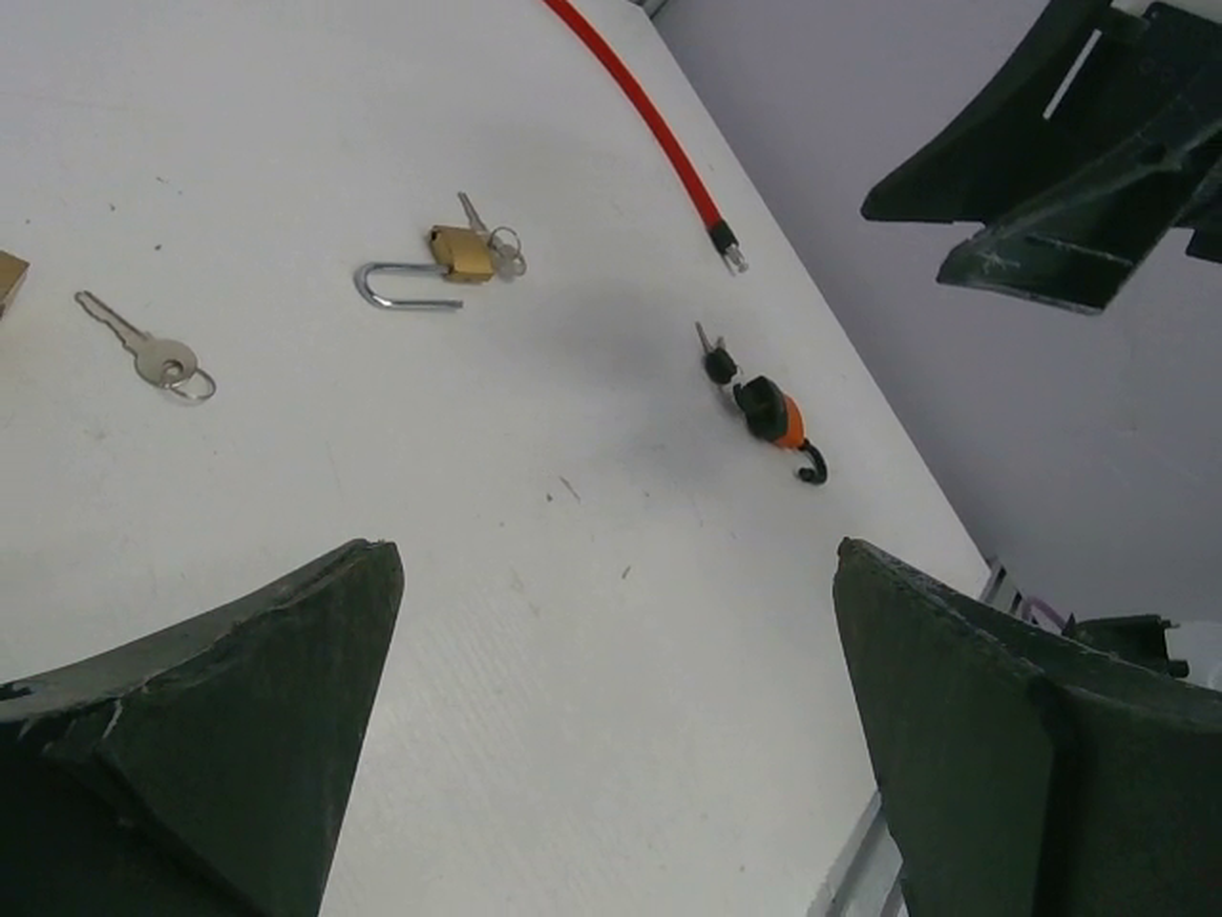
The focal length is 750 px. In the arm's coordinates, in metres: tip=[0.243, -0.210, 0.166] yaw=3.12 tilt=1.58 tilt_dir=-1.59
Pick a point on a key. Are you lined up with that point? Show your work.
Key: at (167, 363)
Spot straight below the gripper: (307, 749)
Gap right in the picture: about -0.086 m
Gap up in the picture: about 0.112 m
Picture right, in the arm's axes = (cos(yaw), sin(yaw)) = (cos(3.12), sin(3.12)) = (-1.000, 0.022)
Picture up, in the arm's axes = (-sin(yaw), cos(yaw)) = (-0.022, -1.000)
Move = gap right * picture right + gap up * picture up = -0.086 * (-1.000, 0.022) + 0.112 * (-0.022, -1.000) = (0.084, -0.114) m
Goal = tip + move = (0.243, -0.210) + (0.084, -0.114) = (0.327, -0.324) m
Length of the move = sqrt(0.084^2 + (-0.114)^2) = 0.142 m
Lined up (within 0.02 m)? 0.142 >= 0.02, so no
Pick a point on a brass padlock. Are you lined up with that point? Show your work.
Brass padlock: at (461, 249)
Spot straight below the gripper: (307, 749)
Gap right in the picture: about 0.002 m
Gap up in the picture: about 0.250 m
Picture right, in the arm's axes = (cos(yaw), sin(yaw)) = (cos(3.12), sin(3.12)) = (-1.000, 0.022)
Picture up, in the arm's axes = (-sin(yaw), cos(yaw)) = (-0.022, -1.000)
Move = gap right * picture right + gap up * picture up = 0.002 * (-1.000, 0.022) + 0.250 * (-0.022, -1.000) = (-0.007, -0.250) m
Goal = tip + move = (0.243, -0.210) + (-0.007, -0.250) = (0.236, -0.460) m
Length of the move = sqrt((-0.007)^2 + (-0.250)^2) = 0.250 m
Lined up (within 0.02 m)? 0.250 >= 0.02, so no
